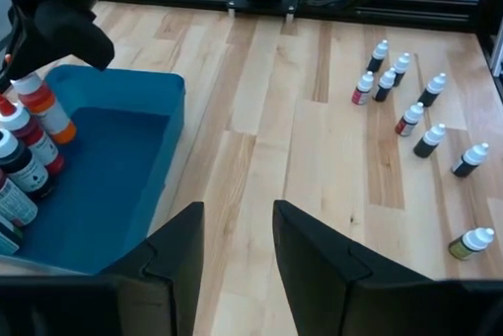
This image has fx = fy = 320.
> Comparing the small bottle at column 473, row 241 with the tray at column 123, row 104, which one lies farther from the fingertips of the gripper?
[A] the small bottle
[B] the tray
[B]
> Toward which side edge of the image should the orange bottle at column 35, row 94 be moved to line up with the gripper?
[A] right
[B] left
[A]
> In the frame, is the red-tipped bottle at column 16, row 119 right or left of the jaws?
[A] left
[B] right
[A]
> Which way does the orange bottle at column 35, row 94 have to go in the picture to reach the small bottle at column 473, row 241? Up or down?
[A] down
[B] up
[A]
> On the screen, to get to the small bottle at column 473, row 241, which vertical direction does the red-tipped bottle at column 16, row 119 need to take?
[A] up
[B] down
[B]
